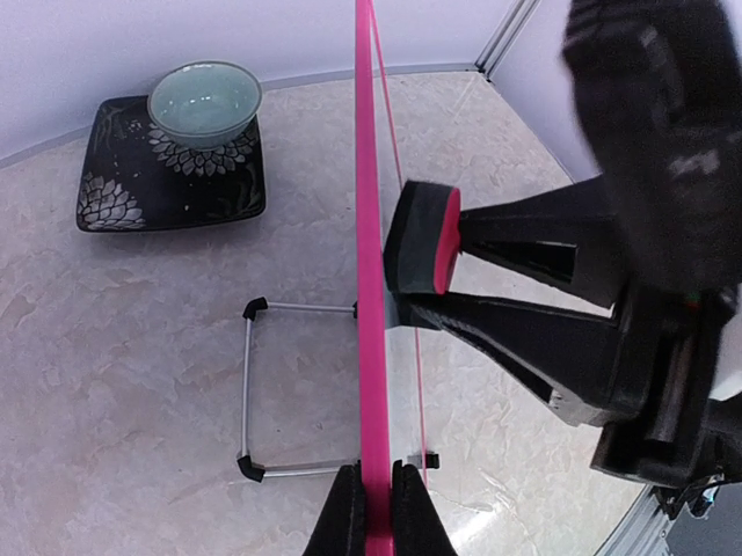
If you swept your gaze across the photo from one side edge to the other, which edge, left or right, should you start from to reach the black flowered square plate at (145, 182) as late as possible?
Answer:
right
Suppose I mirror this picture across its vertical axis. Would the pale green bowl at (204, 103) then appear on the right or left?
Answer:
right
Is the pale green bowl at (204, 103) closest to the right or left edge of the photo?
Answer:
left
